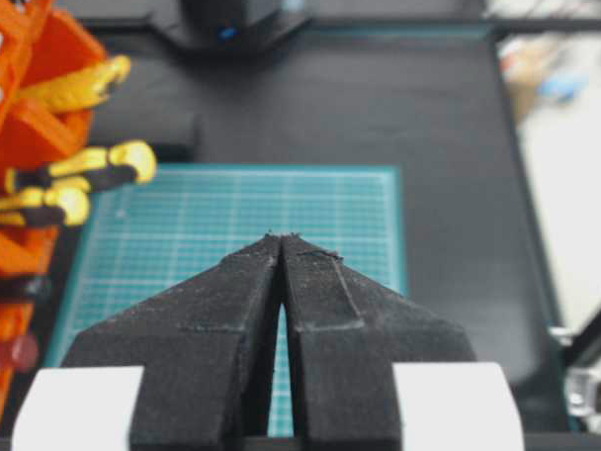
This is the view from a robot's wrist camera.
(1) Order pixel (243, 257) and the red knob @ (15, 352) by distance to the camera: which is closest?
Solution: pixel (243, 257)
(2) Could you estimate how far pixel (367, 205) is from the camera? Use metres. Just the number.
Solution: 0.592
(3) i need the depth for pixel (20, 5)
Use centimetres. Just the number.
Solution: 36.3
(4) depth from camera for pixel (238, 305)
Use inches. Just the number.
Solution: 3.5
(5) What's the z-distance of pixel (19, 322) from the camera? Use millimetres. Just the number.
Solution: 363
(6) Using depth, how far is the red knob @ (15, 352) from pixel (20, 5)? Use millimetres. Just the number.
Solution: 199
